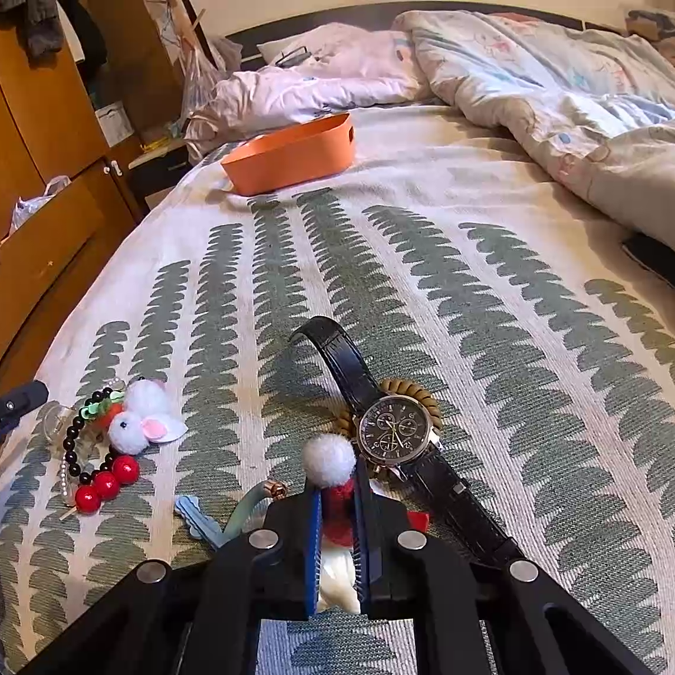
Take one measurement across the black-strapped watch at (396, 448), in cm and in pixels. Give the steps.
Real size ≈ 3.2 cm
Edge pixels: (375, 463), (432, 425)
Size in the image = √((432 − 375)² + (463 − 425)²) = 69 px
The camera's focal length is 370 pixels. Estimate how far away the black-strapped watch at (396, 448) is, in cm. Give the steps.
Depth = focal length × real size ÷ size in the image = 370 × 3.2 ÷ 69 = 17.2 cm
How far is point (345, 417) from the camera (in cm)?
19.6
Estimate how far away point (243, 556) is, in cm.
6.7
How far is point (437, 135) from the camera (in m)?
0.528
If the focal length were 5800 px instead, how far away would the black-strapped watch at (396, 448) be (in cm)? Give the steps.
Depth = focal length × real size ÷ size in the image = 5800 × 3.2 ÷ 69 = 269.0 cm
